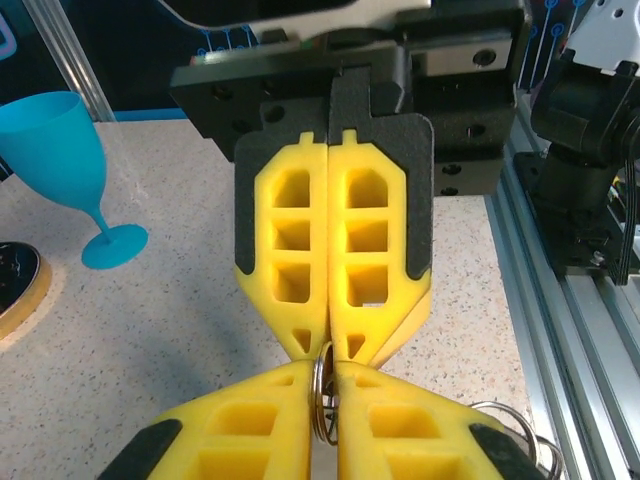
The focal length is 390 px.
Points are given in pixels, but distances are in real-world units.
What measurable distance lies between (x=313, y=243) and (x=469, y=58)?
66mm

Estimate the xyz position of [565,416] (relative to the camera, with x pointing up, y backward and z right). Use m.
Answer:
(-0.121, -0.262, 0.167)

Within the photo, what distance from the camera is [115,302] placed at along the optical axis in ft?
1.261

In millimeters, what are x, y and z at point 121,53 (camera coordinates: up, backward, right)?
(341, -707, -364)

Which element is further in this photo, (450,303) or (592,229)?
(592,229)

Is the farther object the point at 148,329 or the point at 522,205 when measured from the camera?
the point at 522,205

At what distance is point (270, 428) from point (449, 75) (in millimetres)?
103

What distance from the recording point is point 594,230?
365mm

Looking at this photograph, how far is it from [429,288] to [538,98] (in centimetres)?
33.1

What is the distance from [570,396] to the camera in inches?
10.73

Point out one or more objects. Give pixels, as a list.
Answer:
- keyring [321, 395]

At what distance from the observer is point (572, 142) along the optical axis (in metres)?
0.328

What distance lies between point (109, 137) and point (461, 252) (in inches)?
24.44

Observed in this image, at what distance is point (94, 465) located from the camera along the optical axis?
0.886 feet

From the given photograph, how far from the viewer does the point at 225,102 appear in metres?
0.116

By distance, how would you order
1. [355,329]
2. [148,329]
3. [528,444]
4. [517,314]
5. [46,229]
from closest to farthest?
1. [355,329]
2. [528,444]
3. [517,314]
4. [148,329]
5. [46,229]

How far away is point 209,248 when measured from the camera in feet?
1.406

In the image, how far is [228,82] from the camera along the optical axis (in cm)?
10.9
